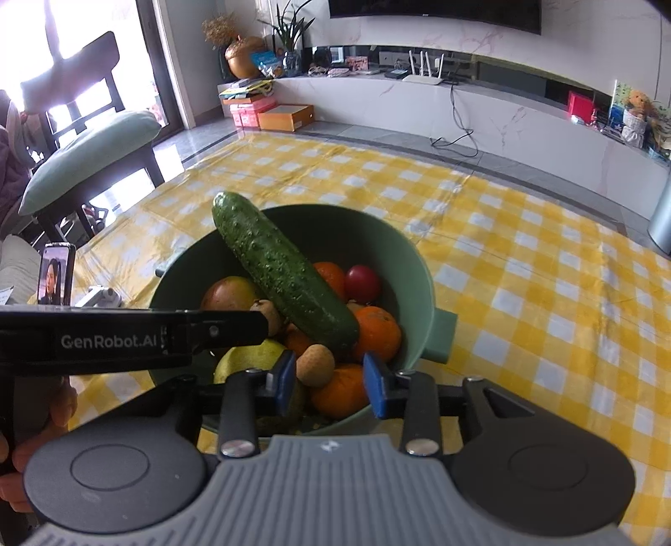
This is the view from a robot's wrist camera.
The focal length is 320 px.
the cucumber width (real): 37 millimeters
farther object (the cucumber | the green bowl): The green bowl
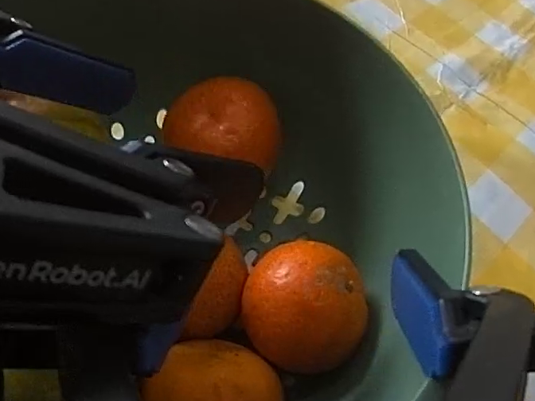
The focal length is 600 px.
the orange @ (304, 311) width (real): 41 millimeters
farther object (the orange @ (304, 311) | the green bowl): The green bowl
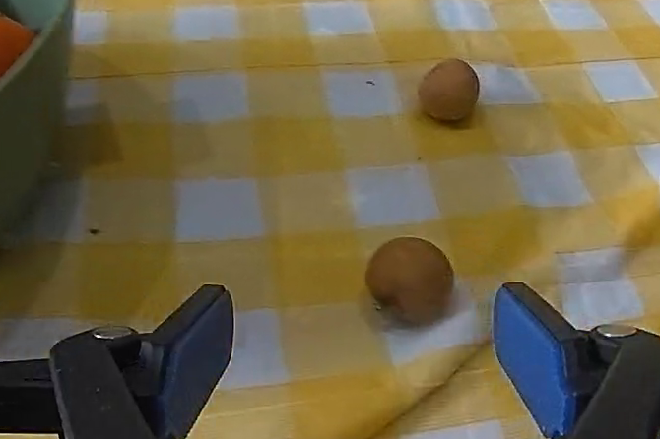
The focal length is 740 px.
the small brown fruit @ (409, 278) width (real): 28 millimeters
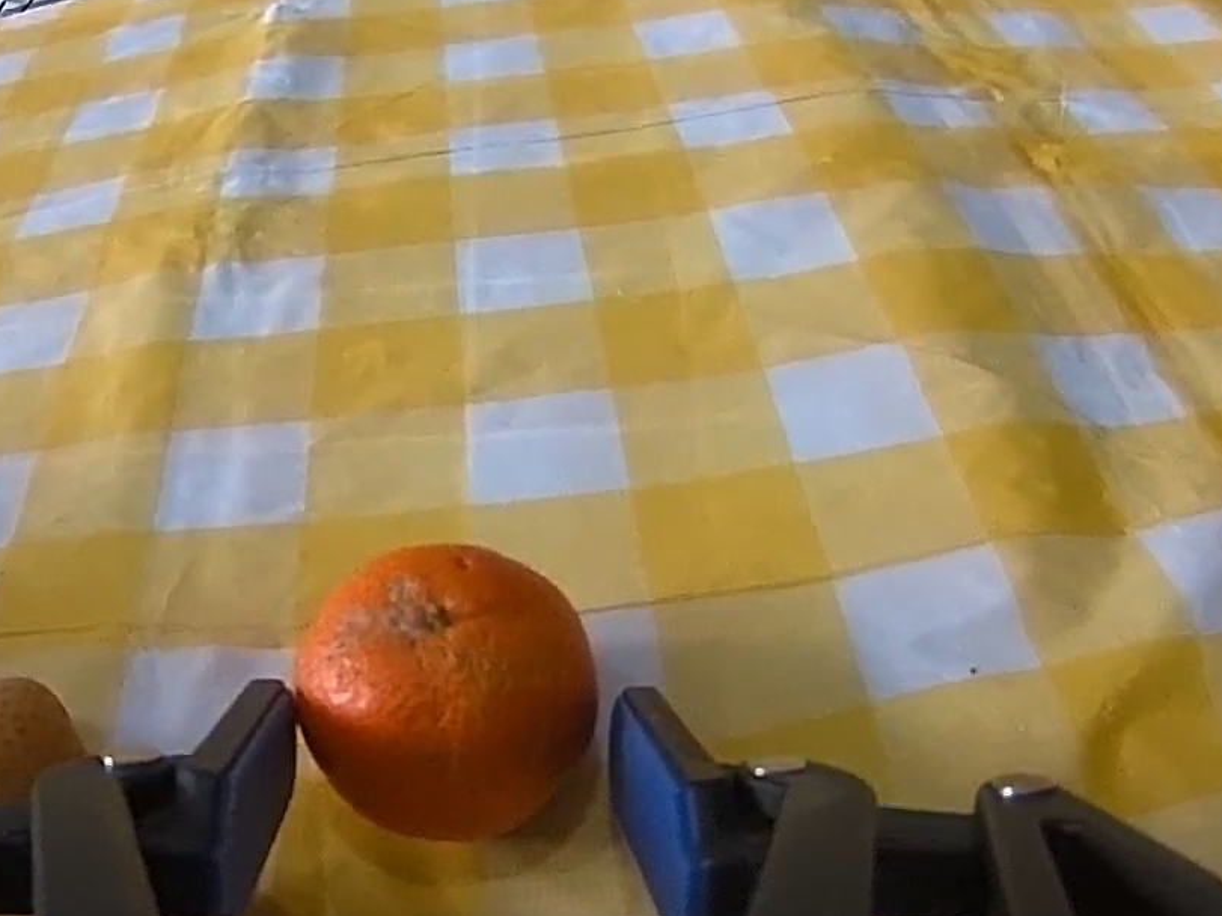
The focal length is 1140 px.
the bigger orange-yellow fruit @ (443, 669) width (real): 38 millimeters
